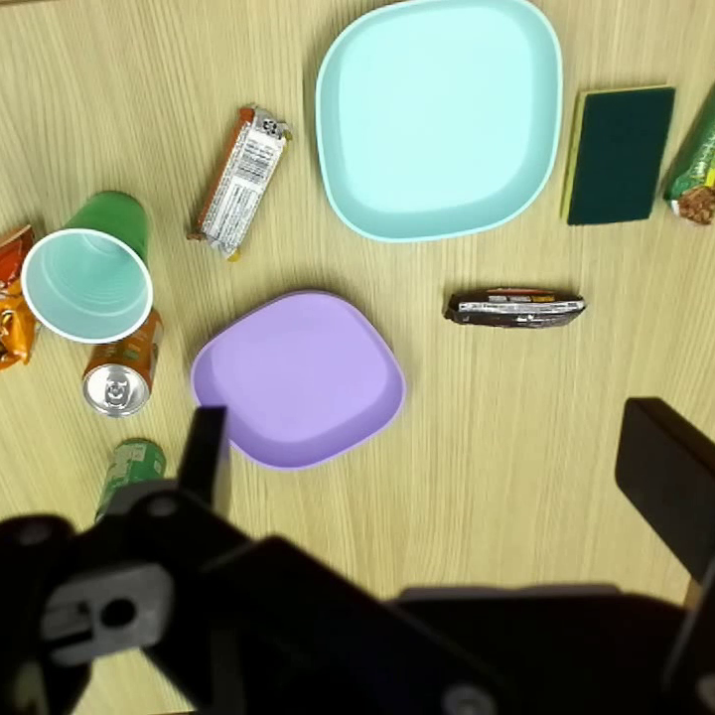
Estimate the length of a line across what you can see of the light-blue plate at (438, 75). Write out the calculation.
Physical size: about 18.9 cm
Edges: (317, 121), (560, 121)
Apparent size = 560 - 317 = 243 px
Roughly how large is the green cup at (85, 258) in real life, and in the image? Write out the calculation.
Physical size: about 10.0 cm
Edges: (81, 208), (92, 343)
Apparent size = sqrt((92 - 81)^2 + (343 - 208)^2) = 135 px
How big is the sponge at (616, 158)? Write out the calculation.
Physical size: about 10.9 cm
Edges: (607, 223), (626, 89)
Apparent size = sqrt((626 - 607)^2 + (223 - 89)^2) = 135 px
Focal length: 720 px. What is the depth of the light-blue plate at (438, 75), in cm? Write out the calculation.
Depth = focal length * physical size / apparent size = 720 * 18.9 / 243 = 56.0 cm
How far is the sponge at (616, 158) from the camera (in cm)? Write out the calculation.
Depth = focal length * physical size / apparent size = 720 * 10.9 / 135 = 58.1 cm
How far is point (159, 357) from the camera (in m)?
0.70
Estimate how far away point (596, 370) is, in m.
0.73
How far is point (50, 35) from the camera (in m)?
0.54
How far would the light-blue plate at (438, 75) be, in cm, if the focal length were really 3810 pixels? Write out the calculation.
Depth = focal length * physical size / apparent size = 3810 * 18.9 / 243 = 296.3 cm
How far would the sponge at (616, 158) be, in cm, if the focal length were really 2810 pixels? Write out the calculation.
Depth = focal length * physical size / apparent size = 2810 * 10.9 / 135 = 226.9 cm
